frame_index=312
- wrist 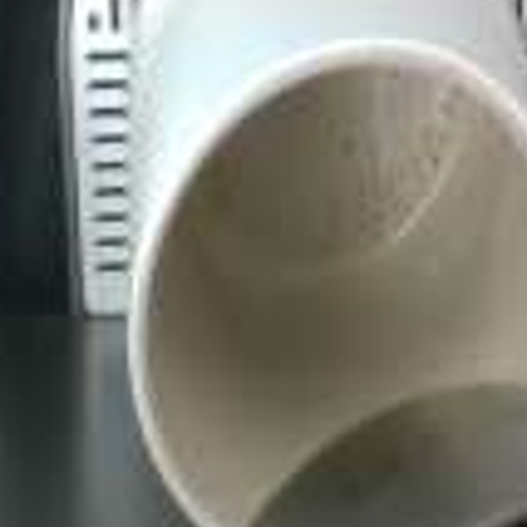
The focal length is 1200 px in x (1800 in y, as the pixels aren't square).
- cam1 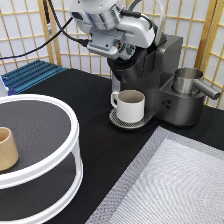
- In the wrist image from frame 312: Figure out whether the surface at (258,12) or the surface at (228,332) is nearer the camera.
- The surface at (258,12).
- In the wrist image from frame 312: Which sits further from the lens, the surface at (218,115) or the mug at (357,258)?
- The mug at (357,258).
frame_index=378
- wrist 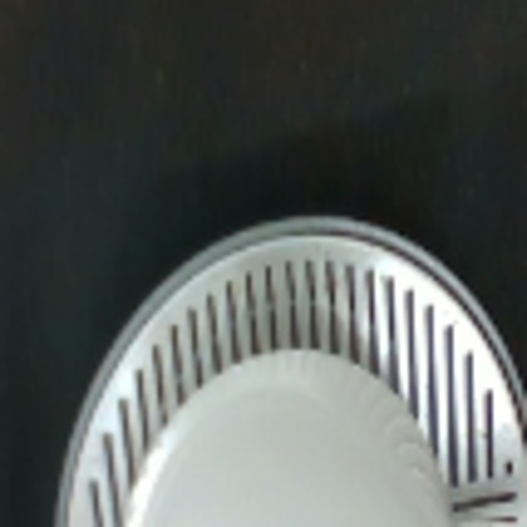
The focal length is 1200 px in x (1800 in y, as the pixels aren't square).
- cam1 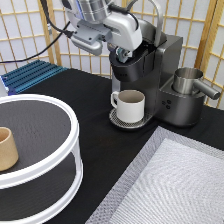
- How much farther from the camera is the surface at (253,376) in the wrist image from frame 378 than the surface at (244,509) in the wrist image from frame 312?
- 0.058 m.
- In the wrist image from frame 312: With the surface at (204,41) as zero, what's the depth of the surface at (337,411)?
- 0.053 m.
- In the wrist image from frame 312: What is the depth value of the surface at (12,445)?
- 0.323 m.
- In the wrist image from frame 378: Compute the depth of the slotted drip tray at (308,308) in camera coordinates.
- 0.346 m.
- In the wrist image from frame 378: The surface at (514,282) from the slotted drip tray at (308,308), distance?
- 0.072 m.
